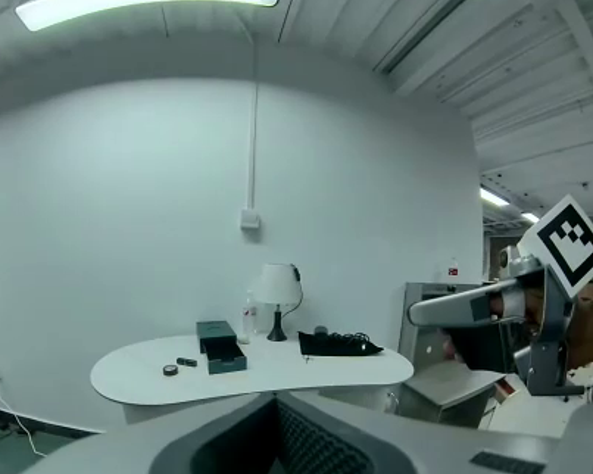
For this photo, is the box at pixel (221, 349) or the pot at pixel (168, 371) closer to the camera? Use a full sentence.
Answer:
Between the box at pixel (221, 349) and the pot at pixel (168, 371), the one closer to the camera is the pot.
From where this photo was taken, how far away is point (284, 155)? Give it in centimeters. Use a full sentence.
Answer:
The range from the camera to point (284, 155) is 122.9cm.
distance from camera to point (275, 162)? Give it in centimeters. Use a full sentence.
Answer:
The image puts point (275, 162) at a depth of 120.8cm.
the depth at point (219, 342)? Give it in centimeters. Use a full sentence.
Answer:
Measured from the camera, point (219, 342) is 77.6cm away.
